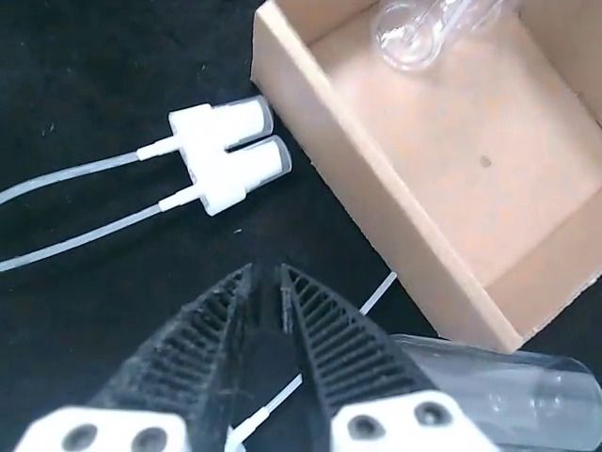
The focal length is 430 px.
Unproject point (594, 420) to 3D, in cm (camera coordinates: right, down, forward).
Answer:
(14.3, 9.4, 20.1)

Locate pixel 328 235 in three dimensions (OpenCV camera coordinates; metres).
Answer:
(0.016, 0.007, 0.201)

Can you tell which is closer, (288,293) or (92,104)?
(288,293)

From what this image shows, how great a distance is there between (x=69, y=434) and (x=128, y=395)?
1.2cm

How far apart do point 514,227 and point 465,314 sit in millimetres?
78

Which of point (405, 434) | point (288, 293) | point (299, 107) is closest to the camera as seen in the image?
point (405, 434)

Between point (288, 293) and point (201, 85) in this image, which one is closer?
point (288, 293)

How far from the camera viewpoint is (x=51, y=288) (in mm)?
179

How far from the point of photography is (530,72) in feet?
0.757

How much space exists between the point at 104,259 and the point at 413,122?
0.159 meters

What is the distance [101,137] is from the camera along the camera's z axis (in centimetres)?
19.0

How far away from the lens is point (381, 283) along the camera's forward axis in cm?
20.2

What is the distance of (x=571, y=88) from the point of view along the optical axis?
0.764 ft

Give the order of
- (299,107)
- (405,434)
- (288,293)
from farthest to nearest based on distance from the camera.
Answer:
(299,107) > (288,293) > (405,434)

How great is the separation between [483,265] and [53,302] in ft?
0.643

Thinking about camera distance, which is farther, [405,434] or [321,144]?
[321,144]

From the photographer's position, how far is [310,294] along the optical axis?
121 mm

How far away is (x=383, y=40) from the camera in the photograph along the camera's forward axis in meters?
0.219

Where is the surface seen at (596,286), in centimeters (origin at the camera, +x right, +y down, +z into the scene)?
(15.7, 3.3, 22.2)

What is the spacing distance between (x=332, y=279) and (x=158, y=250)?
0.260 feet

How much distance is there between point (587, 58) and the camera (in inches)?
8.29

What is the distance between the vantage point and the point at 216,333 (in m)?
0.101

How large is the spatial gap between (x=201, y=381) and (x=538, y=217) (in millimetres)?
198
